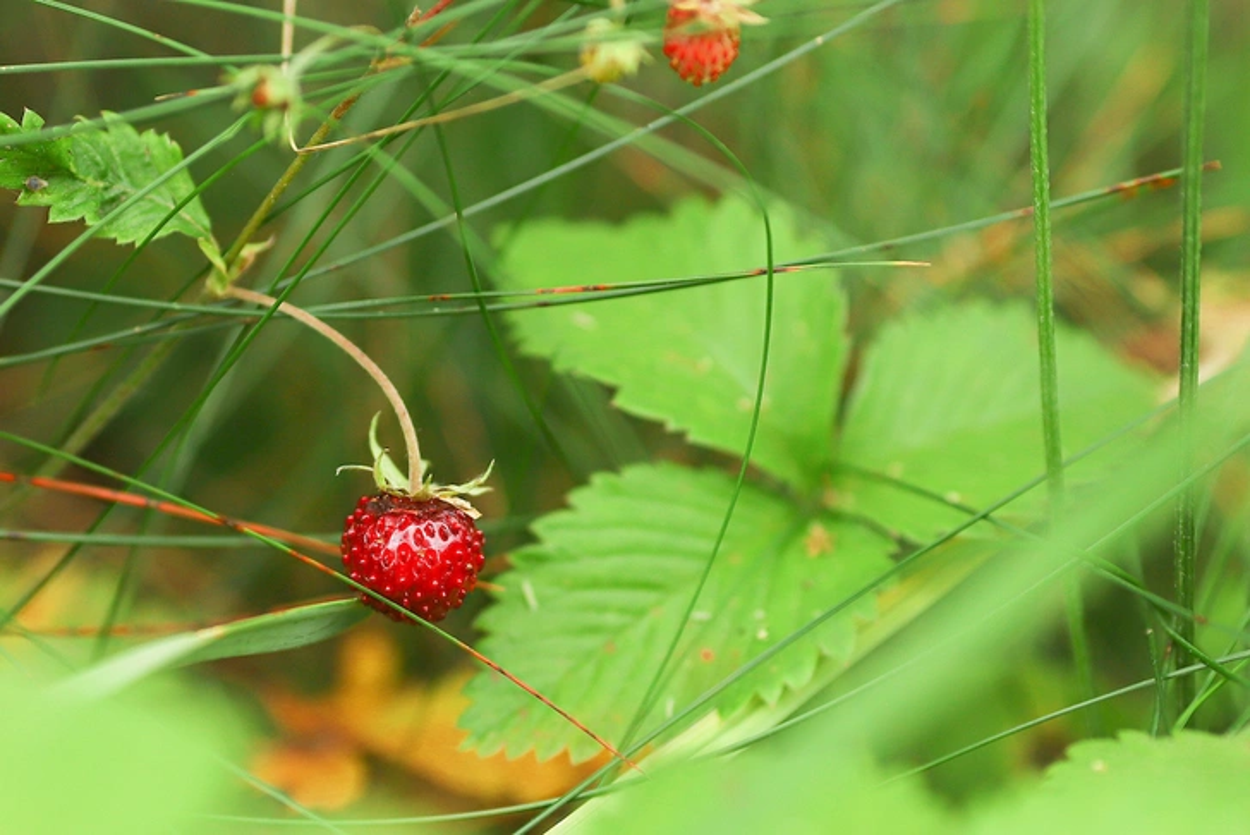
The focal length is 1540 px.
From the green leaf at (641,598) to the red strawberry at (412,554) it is 3.5cm.
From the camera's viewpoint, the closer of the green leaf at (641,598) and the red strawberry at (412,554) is the red strawberry.
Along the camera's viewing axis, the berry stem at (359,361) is 12.5cm out.
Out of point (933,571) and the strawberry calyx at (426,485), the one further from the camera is point (933,571).
